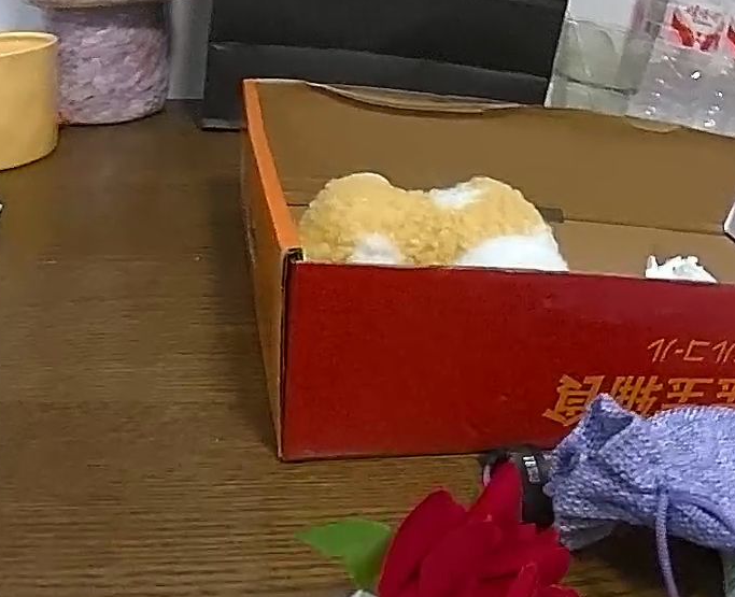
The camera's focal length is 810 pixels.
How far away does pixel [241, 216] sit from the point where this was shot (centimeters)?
44 centimeters.
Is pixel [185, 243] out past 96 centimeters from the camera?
No.
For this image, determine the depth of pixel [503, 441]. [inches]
10 inches.
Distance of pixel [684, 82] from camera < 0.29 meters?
No.
